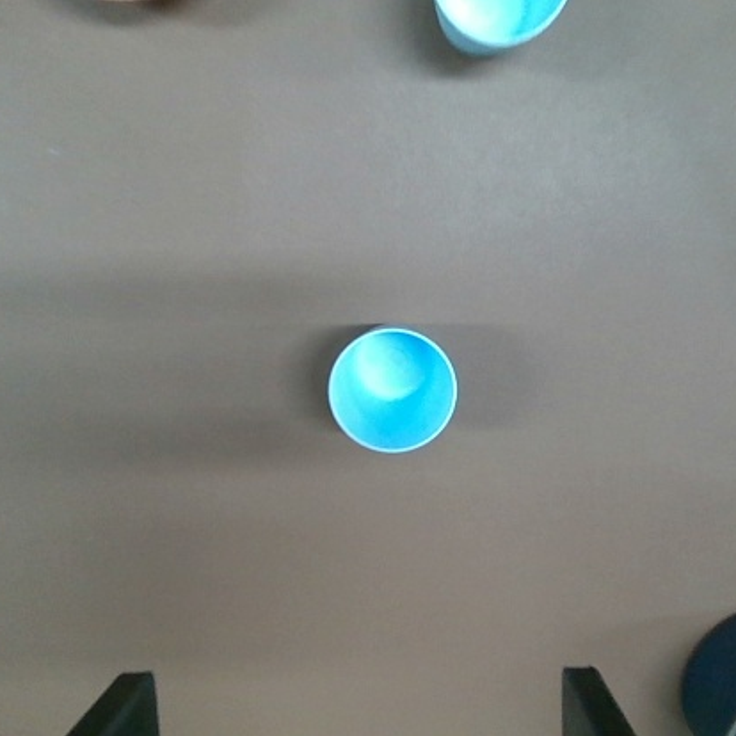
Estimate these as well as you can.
- I need to point straight at the cup at (393, 388). How much left/right, how much up/down in centimetres?
- Needs 0.4 cm to the right and 5.0 cm up to point at the cup at (393, 388).
- Tell me whether the jaws would still fall short of the cup at (393, 388) once pushed 20 cm along their axis. Yes or no?
- yes
